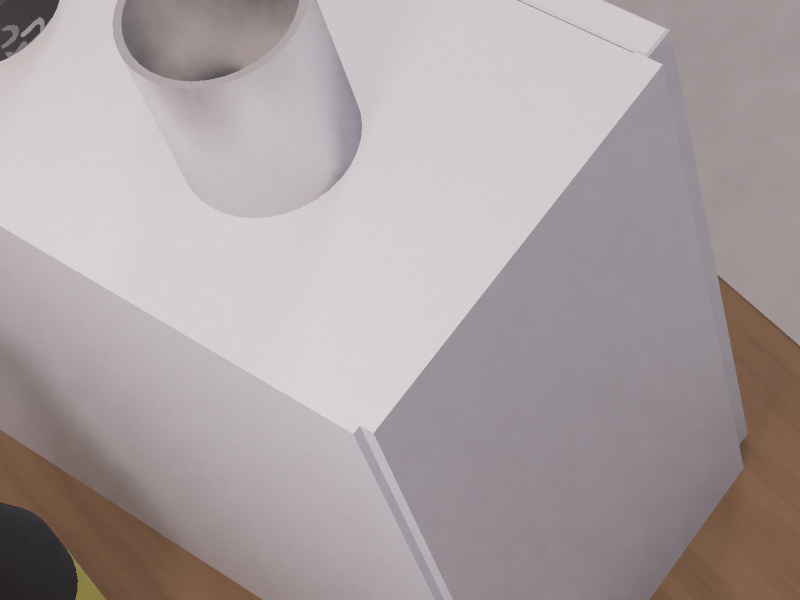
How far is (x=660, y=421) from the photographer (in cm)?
93.6

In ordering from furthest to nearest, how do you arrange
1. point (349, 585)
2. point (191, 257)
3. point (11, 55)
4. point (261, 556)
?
point (261, 556)
point (349, 585)
point (11, 55)
point (191, 257)

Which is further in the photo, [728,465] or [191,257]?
[728,465]

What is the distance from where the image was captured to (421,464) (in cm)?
77.8

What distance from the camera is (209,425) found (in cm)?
85.8

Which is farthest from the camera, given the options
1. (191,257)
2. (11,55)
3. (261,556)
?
(261,556)

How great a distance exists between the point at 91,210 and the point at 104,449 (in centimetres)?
22.6

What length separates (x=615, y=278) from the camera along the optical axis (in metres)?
0.839

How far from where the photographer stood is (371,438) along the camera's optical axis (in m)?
0.747

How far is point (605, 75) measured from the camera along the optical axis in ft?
2.611

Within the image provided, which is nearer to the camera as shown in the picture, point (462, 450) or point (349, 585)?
point (462, 450)

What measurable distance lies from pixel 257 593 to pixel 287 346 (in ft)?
1.035

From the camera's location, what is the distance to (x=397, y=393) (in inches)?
29.39

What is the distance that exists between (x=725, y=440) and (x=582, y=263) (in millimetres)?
224

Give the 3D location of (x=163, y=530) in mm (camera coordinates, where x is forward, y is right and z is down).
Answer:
(1080, -111, 108)

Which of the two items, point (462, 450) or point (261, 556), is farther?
point (261, 556)

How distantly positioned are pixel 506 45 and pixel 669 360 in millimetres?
168

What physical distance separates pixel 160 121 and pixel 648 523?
31.9 cm

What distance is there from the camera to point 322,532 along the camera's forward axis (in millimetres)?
879

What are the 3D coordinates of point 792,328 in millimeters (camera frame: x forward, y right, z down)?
(2124, 361, 26)

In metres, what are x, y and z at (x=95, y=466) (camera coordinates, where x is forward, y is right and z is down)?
(1.061, -0.140, 0.077)

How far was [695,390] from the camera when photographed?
95.2 cm

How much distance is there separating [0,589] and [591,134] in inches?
12.10
